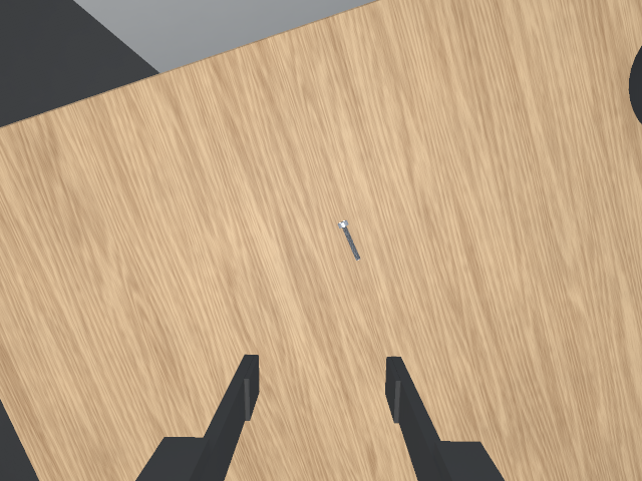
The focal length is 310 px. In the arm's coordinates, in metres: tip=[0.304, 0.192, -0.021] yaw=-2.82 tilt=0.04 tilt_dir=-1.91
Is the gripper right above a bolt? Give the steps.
Bolt: at (349, 238)
Spot straight below the gripper: (320, 323)
Offset right in the picture ≈ 0.021 m
Offset up in the picture ≈ 0.068 m
Picture right, in the arm's axes = (cos(yaw), sin(yaw)) = (cos(-2.82), sin(-2.82)) = (-0.949, -0.316)
Picture up, in the arm's axes = (-sin(yaw), cos(yaw)) = (0.316, -0.949)
Move = offset right · picture right + offset up · picture up = 0.021 · (-0.949, -0.316) + 0.068 · (0.316, -0.949) = (0.002, -0.071) m
Goal = tip + move = (0.304, 0.192) + (0.002, -0.071) = (0.306, 0.121) m
Length of the move = √(0.002² + (-0.071)²) = 0.071 m
Lined up (within 0.02 m)? 0.071 ≥ 0.02, so no
